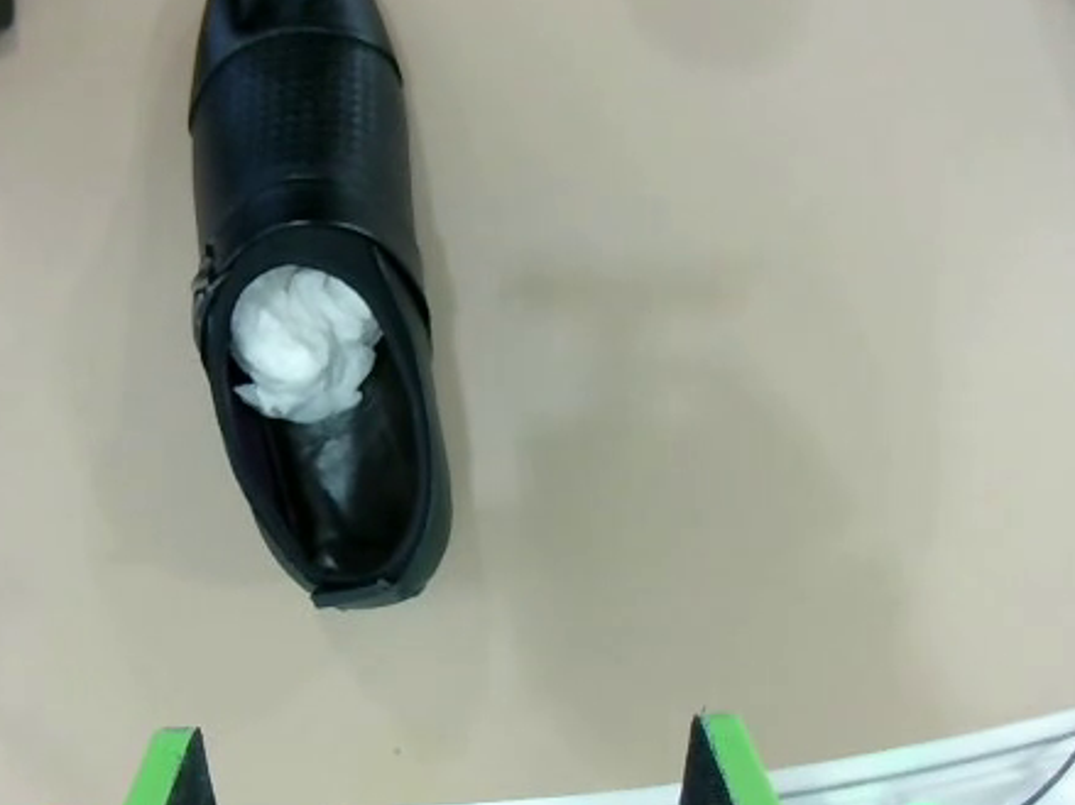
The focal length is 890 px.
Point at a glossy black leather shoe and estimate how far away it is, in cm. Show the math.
Position in the image: (297, 91)
Edge pixels: (198, 274), (415, 249)
Span in the image = √((415 − 198)² + (274 − 249)²) = 218 px
Real span ≈ 7.2 cm
Distance = focal length × real span / span in the image = 890 × 7.2 / 218 = 29.4 cm
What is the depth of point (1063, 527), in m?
0.349
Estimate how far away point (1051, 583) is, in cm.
35.4
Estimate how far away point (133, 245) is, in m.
0.358
